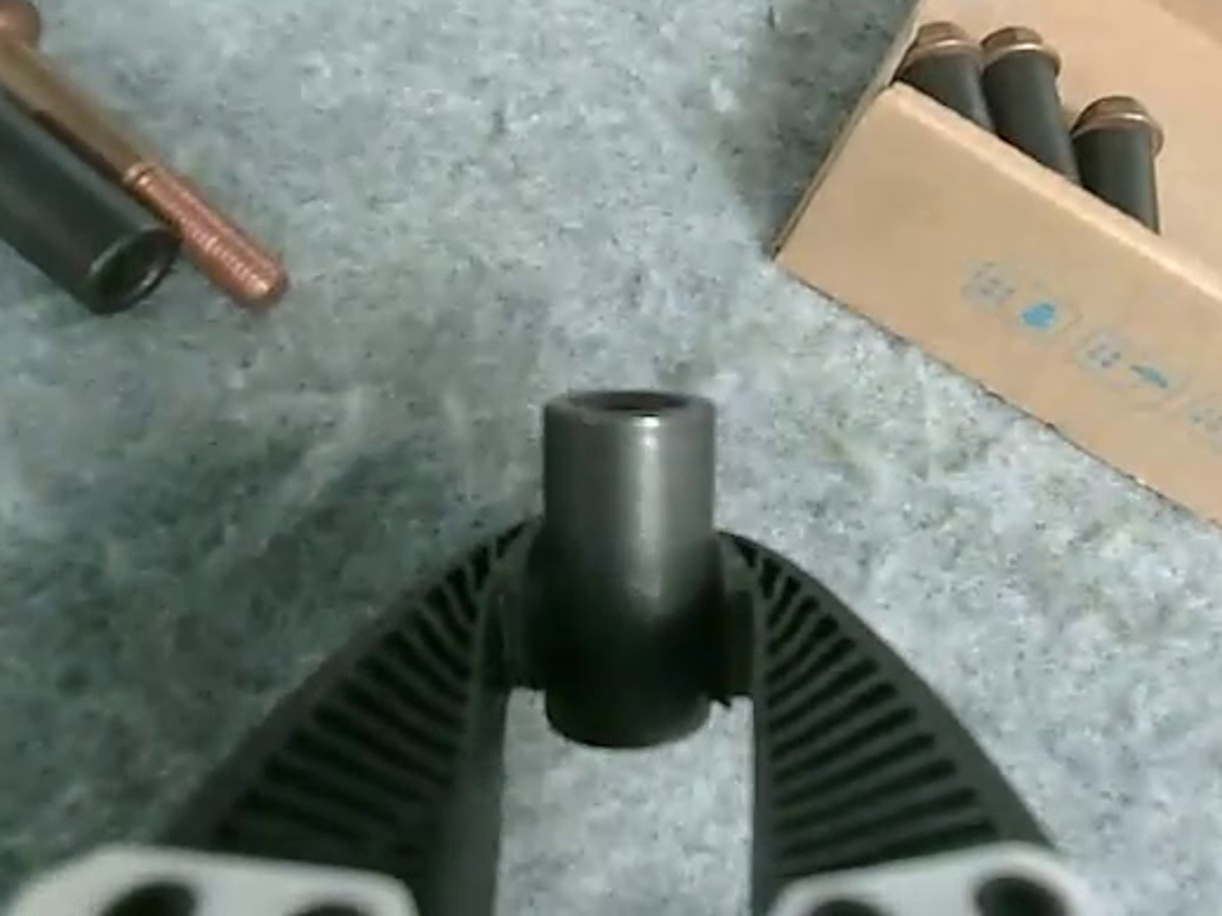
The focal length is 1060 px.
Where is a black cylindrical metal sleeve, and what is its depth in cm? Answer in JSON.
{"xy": [102, 246], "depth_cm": 16.0}
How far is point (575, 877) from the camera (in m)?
0.151
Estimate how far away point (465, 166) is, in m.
0.202
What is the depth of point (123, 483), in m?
0.158
